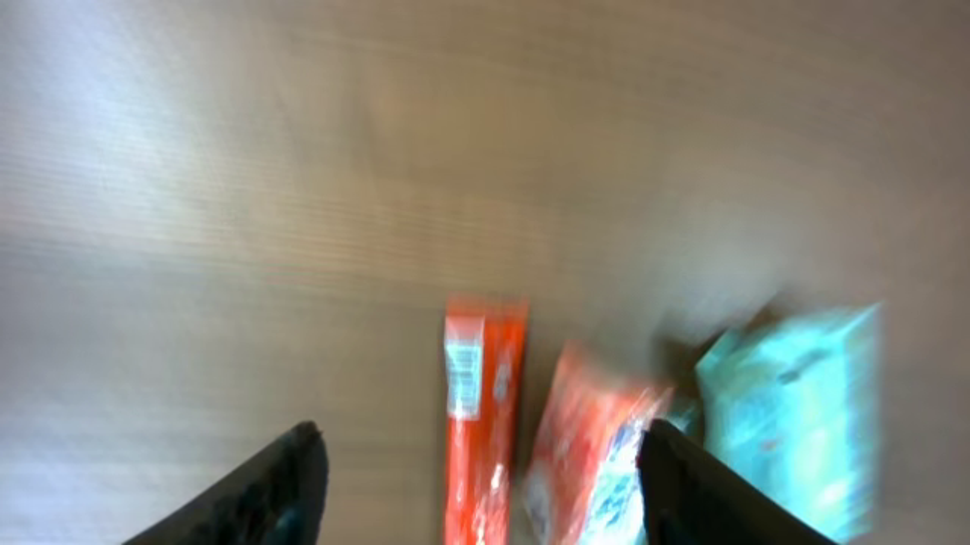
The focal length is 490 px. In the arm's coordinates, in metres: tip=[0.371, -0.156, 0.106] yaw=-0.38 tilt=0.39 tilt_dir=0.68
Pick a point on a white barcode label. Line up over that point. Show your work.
White barcode label: pixel (463, 353)
Spot straight below the gripper: (429, 321)
Error right in the image ~ 0.014 m
Error up in the image ~ -0.013 m
Image right, in the arm's axes = (cos(yaw), sin(yaw)) = (cos(-0.38), sin(-0.38)) = (0.929, -0.371)
Image up, in the arm's axes = (-sin(yaw), cos(yaw)) = (0.371, 0.929)
Move = error right * image right + error up * image up = 0.014 * (0.929, -0.371) + (-0.013) * (0.371, 0.929) = (0.008, -0.017) m
New position = tip + move = (0.371, -0.156) + (0.008, -0.017) = (0.379, -0.173) m
Length of the move = sqrt(0.008**2 + (-0.017)**2) = 0.019 m
Lined up to begin with (within 0.02 m)? 0.019 < 0.02, so yes
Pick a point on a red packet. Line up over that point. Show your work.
Red packet: pixel (482, 324)
Spot straight below the gripper: (429, 321)
Error right in the image ~ 0.022 m
Error up in the image ~ -0.002 m
Image right, in the arm's axes = (cos(yaw), sin(yaw)) = (cos(-0.38), sin(-0.38)) = (0.929, -0.371)
Image up, in the arm's axes = (-sin(yaw), cos(yaw)) = (0.371, 0.929)
Move = error right * image right + error up * image up = 0.022 * (0.929, -0.371) + (-0.002) * (0.371, 0.929) = (0.020, -0.010) m
New position = tip + move = (0.371, -0.156) + (0.020, -0.010) = (0.391, -0.166) m
Length of the move = sqrt(0.020**2 + (-0.010)**2) = 0.022 m
Lined up to begin with (within 0.02 m)? 0.022 >= 0.02, so no
